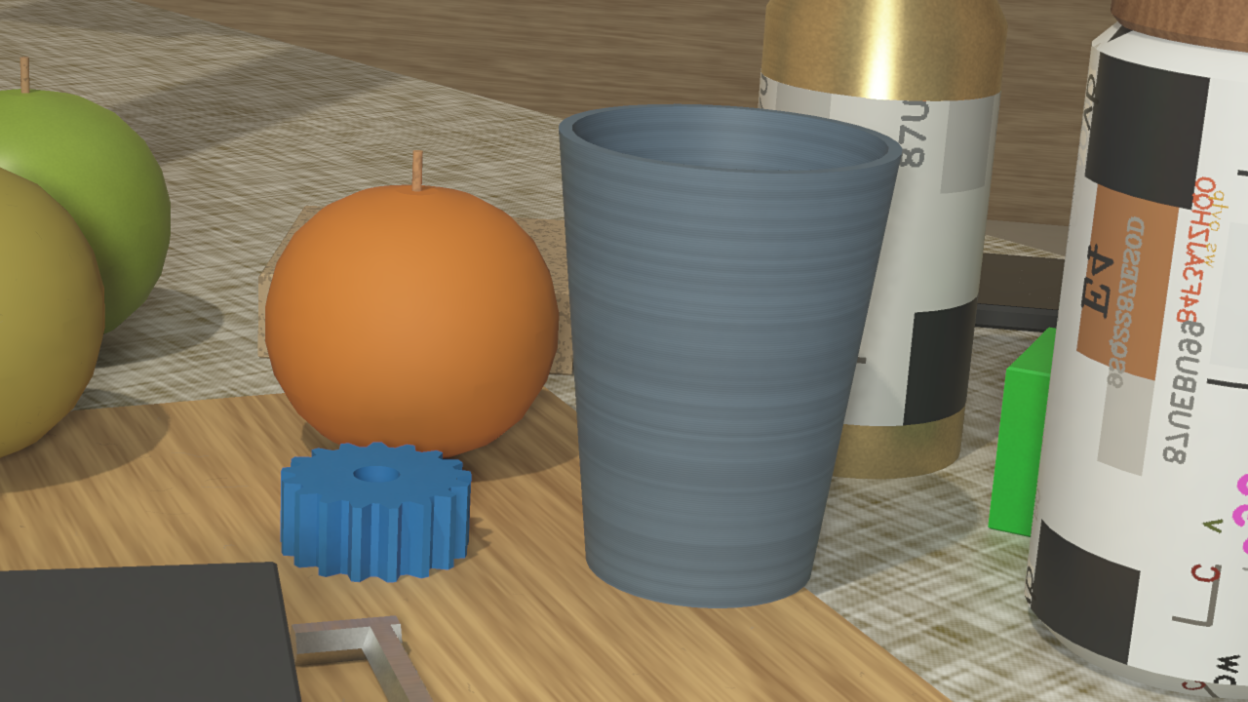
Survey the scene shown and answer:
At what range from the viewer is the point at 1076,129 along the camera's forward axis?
11.932 feet

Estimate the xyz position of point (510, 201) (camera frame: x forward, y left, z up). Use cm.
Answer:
(84.4, 4.6, 6.1)

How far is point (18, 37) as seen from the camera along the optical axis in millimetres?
1159

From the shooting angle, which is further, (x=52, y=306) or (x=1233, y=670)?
(x=52, y=306)

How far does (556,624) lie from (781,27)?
177 millimetres

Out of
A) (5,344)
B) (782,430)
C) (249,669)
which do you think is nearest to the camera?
(249,669)

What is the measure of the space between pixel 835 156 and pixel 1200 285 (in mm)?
101

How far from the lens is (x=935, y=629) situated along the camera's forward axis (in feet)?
1.52

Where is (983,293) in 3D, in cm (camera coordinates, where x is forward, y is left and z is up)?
(71.5, -12.3, 2.0)

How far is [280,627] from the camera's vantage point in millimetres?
321

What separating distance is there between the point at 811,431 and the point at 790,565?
0.109 feet

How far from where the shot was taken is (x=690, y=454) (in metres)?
0.45

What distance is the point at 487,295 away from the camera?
509 millimetres

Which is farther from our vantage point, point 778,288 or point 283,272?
point 283,272

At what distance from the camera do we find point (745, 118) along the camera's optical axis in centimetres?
49.1

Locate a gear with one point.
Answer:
[374, 511]

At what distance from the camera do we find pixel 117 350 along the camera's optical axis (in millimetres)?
624

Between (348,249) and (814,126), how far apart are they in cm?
11.7
